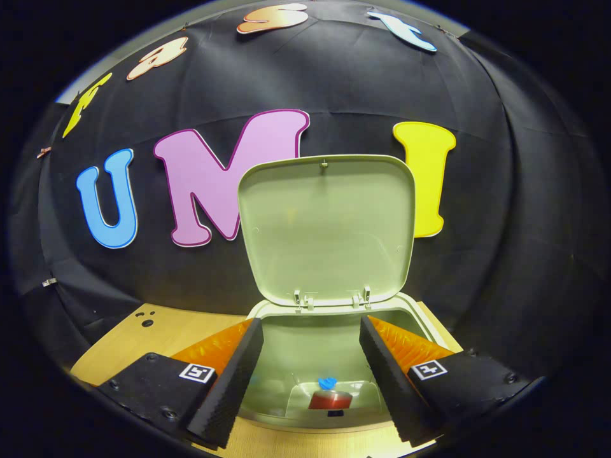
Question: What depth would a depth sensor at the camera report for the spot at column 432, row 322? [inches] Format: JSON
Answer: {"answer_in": 18.3}

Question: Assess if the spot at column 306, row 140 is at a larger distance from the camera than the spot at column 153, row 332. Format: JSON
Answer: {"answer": false}

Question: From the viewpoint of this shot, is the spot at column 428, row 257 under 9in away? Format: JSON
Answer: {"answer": false}

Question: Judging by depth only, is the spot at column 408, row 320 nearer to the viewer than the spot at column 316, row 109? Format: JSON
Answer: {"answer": true}

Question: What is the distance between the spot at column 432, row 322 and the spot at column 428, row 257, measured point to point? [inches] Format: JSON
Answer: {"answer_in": 9.5}

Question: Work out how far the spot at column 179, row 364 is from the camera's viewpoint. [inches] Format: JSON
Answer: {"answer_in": 2.3}

